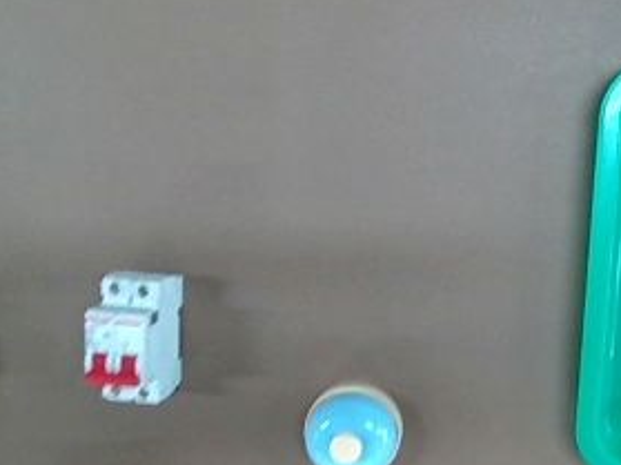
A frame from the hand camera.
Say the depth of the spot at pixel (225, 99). 22.5 inches
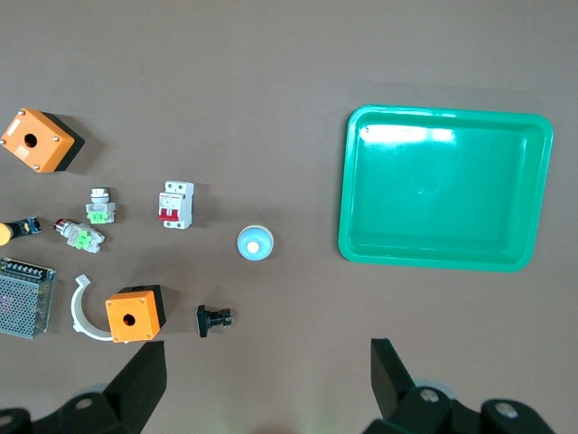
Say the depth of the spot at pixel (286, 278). 25.3 inches
